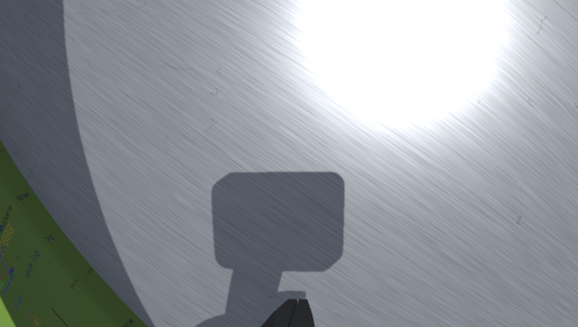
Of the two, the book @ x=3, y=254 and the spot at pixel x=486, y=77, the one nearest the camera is the spot at pixel x=486, y=77.
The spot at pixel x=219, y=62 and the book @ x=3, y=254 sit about 4.8 inches from each other.
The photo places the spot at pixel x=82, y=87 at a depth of 4.8 inches.
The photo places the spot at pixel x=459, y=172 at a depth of 4.2 inches.
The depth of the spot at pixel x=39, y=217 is 4.9 inches.
